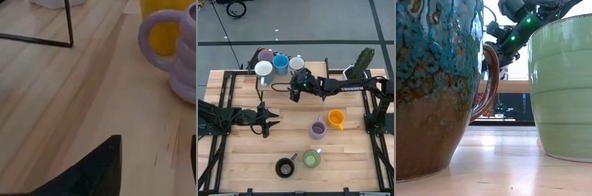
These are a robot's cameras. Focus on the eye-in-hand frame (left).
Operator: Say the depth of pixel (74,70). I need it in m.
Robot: About 0.376 metres from the camera.
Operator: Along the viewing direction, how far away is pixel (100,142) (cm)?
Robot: It's roughly 27.8 centimetres from the lens.
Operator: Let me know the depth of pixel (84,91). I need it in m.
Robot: It's roughly 0.340 metres from the lens.
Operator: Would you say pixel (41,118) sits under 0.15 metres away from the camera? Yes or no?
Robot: no
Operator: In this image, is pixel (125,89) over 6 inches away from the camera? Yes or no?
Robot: yes
